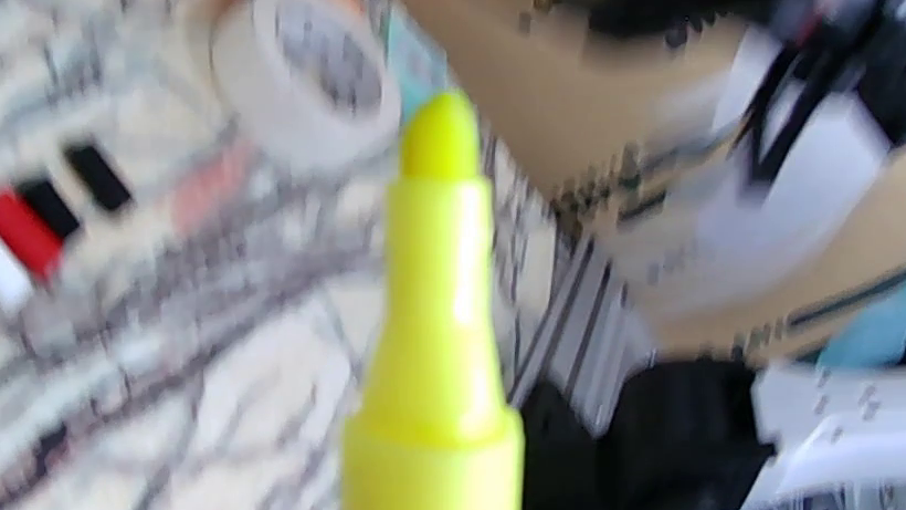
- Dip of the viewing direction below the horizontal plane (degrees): 31
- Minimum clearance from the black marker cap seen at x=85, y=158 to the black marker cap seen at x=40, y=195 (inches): 0.7
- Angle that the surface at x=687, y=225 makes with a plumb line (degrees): 3
